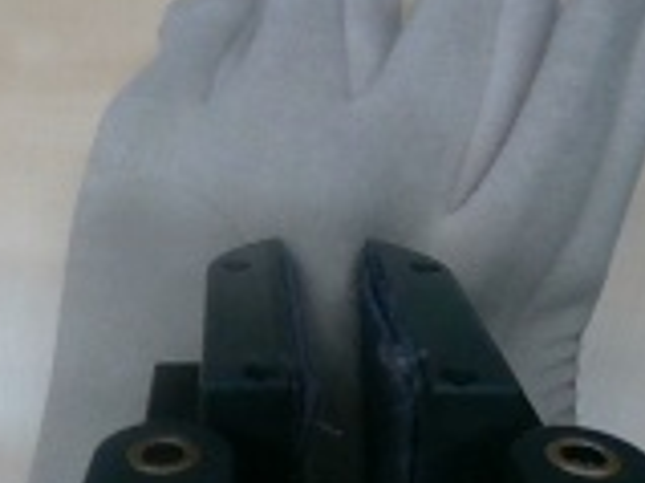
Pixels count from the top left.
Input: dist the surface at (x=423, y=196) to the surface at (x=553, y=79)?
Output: 2.6 cm
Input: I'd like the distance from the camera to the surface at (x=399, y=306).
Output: 8.8 cm
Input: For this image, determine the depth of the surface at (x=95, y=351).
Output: 15.8 cm
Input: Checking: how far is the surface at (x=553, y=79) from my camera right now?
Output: 13.2 cm
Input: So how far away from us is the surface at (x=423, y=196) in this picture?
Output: 12.6 cm
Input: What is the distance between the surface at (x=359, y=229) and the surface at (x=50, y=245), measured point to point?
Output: 10.1 cm
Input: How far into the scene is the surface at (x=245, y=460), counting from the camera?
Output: 7.4 cm
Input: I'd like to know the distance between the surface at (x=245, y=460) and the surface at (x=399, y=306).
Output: 2.3 cm
